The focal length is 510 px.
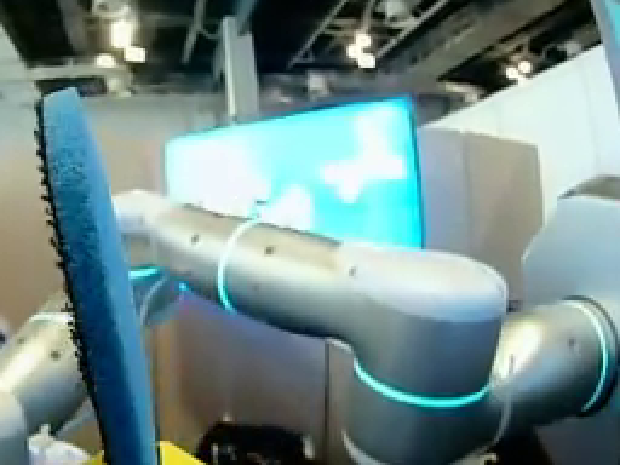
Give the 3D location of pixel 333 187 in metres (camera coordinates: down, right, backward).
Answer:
(-0.158, 0.085, -1.834)

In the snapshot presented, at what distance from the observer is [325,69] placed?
7316mm

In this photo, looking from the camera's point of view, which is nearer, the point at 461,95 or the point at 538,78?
the point at 538,78

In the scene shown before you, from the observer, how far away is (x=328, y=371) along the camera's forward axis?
228.3 cm

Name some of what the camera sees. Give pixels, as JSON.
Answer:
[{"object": "insole", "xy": [95, 311]}]

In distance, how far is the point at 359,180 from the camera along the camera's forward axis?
1.800m

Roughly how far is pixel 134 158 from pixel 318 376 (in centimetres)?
134.9

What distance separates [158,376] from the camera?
2239 mm

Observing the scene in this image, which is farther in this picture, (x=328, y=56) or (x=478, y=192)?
(x=328, y=56)

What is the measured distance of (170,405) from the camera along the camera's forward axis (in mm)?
2225

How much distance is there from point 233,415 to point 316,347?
0.484 metres

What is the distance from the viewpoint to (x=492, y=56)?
23.716ft

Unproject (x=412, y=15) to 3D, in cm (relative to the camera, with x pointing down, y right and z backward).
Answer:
(-284.3, 154.8, -642.8)

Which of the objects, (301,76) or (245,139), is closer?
(245,139)

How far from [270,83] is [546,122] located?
4.773m

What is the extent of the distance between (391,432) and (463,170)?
2.374 m

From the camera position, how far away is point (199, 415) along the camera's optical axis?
87.43 inches

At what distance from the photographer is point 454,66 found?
7.035m
